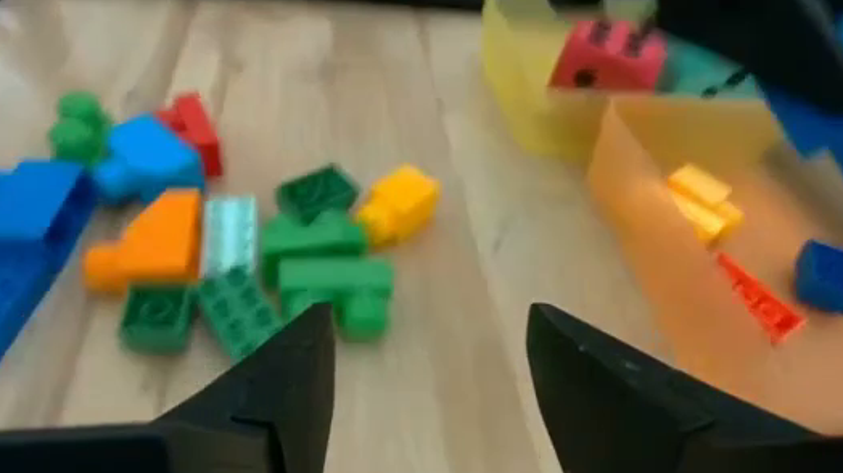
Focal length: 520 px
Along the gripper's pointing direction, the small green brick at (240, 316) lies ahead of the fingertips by six inches.
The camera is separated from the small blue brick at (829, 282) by fourteen inches.
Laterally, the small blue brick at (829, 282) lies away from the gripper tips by eleven inches right.
